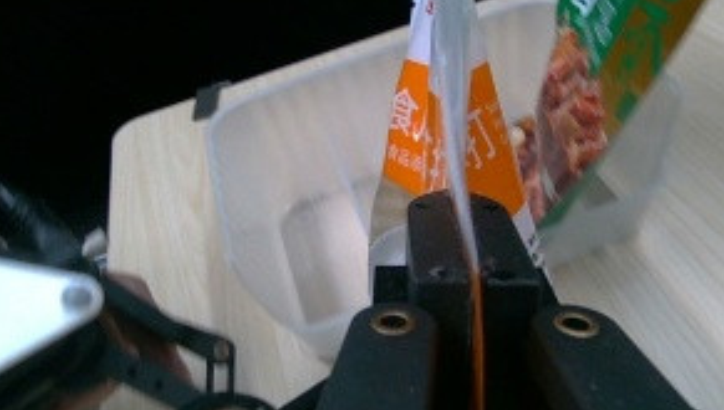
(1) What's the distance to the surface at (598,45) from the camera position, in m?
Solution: 0.26 m
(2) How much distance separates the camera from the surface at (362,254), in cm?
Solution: 35 cm
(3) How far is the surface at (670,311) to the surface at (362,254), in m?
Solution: 0.18 m
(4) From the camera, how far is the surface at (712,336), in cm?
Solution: 27 cm
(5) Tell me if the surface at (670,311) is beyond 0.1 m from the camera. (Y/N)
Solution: Y
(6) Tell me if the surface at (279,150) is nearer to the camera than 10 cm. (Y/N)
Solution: N
